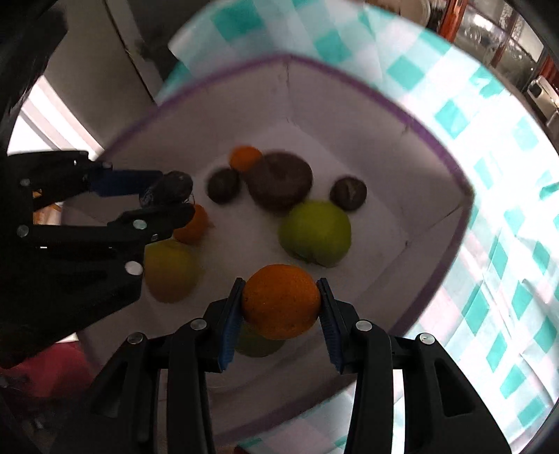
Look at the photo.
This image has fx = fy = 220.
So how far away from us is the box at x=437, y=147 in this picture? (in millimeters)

135 millimeters

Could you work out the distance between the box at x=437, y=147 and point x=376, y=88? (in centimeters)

19.9 centimeters

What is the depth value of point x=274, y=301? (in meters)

0.094 meters

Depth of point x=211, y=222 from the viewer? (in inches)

9.2 inches

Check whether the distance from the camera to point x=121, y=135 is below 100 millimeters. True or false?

false

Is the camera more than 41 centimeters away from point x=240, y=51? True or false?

false

